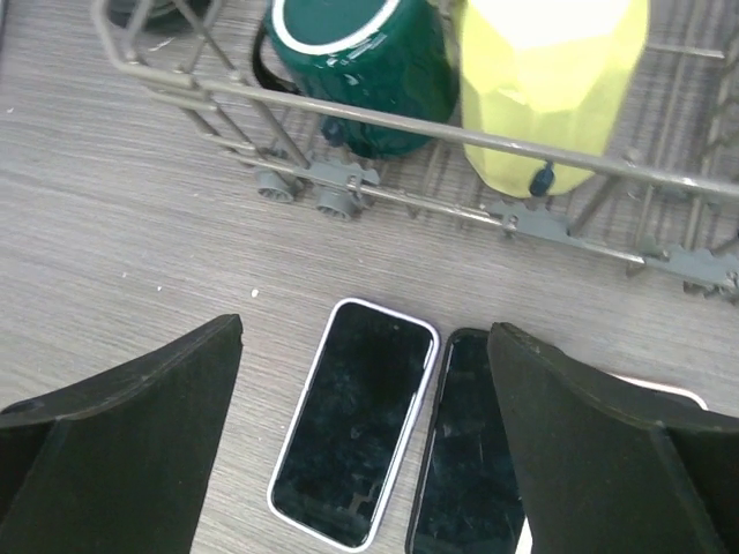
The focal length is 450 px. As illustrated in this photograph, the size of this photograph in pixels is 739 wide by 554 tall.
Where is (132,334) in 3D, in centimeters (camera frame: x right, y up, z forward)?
(-18.3, -4.4, 34.5)

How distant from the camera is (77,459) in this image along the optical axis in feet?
0.224

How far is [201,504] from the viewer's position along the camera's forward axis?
11.9 cm

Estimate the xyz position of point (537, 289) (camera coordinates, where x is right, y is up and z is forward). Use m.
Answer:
(0.107, -0.008, 0.291)

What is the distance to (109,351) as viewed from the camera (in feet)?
1.136

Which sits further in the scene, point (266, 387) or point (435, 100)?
point (266, 387)

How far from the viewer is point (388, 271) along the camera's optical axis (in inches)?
12.33

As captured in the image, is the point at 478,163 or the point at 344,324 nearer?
the point at 478,163

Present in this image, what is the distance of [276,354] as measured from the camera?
0.319m

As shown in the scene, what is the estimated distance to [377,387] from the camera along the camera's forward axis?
29.0 cm

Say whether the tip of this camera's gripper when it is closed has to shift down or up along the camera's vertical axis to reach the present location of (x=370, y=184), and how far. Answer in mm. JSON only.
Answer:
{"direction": "up", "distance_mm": 68}

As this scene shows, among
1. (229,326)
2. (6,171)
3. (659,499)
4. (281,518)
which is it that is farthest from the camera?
(6,171)

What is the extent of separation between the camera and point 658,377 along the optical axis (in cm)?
26.9

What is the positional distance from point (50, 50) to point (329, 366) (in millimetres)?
394

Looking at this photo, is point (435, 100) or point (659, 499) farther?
point (435, 100)

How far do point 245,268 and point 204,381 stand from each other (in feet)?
0.736

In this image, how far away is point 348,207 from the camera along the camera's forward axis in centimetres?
30.1

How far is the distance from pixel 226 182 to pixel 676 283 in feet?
1.044

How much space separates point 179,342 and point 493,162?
184 millimetres

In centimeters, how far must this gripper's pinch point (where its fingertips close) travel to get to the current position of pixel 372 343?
14.9

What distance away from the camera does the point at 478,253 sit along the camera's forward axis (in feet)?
0.994

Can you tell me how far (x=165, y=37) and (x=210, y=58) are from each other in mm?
53

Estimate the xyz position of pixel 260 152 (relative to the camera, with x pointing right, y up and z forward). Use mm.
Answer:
(-62, 69, 250)

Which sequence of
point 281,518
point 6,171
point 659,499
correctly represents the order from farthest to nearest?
point 6,171
point 281,518
point 659,499

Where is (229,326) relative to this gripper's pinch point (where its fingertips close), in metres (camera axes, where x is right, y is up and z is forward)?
(-0.041, 0.003, -0.011)

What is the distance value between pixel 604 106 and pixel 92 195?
379mm

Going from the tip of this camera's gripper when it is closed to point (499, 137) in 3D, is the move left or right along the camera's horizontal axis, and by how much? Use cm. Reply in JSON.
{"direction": "right", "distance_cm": 4.5}
